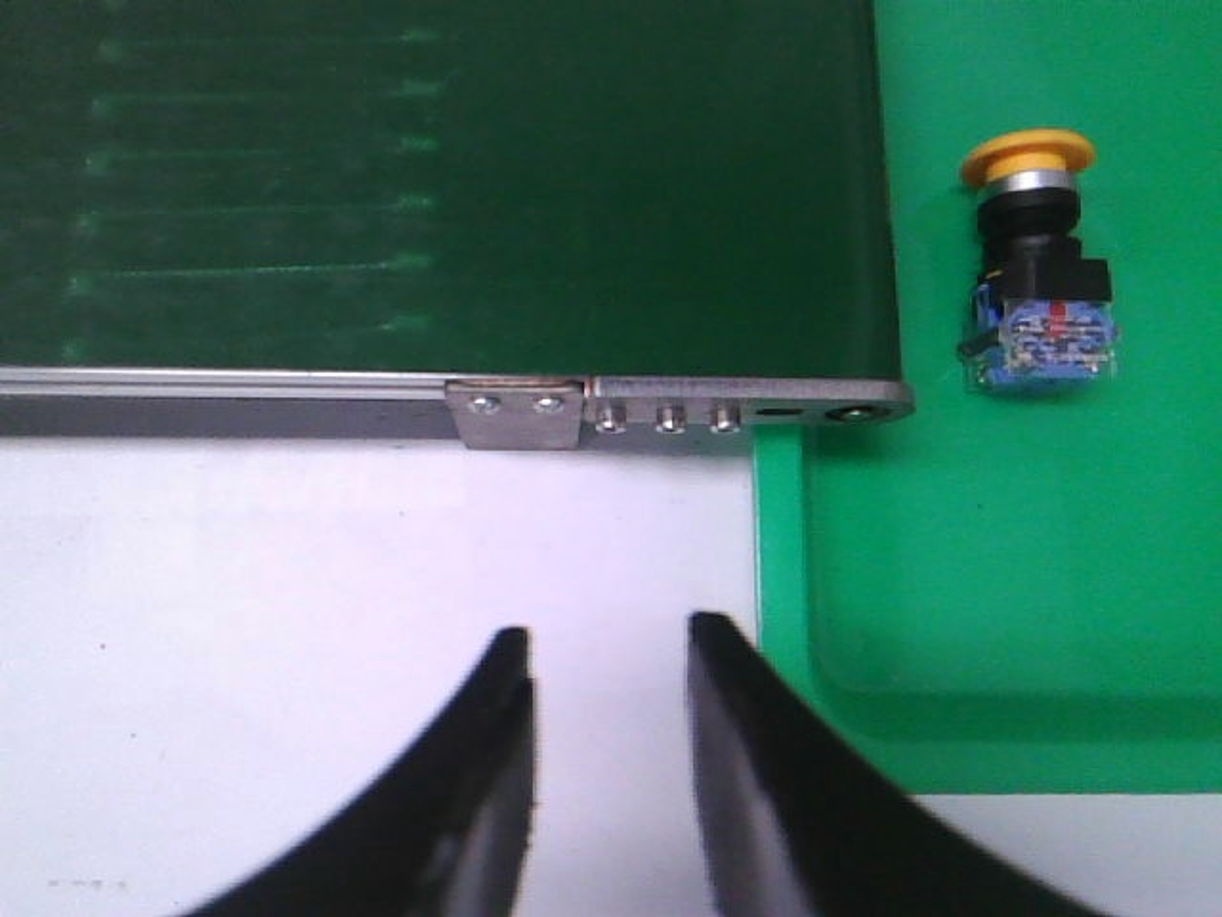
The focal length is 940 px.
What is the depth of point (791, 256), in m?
0.23
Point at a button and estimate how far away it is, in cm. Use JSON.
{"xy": [1032, 268], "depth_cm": 28.1}
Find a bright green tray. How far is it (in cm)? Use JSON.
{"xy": [993, 554], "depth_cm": 29.0}
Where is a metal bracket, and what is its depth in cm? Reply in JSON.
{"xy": [669, 409], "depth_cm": 23.1}
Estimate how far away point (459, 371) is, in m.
0.22
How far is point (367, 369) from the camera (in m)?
0.22
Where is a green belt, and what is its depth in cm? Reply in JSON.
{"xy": [442, 182], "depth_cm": 23.1}
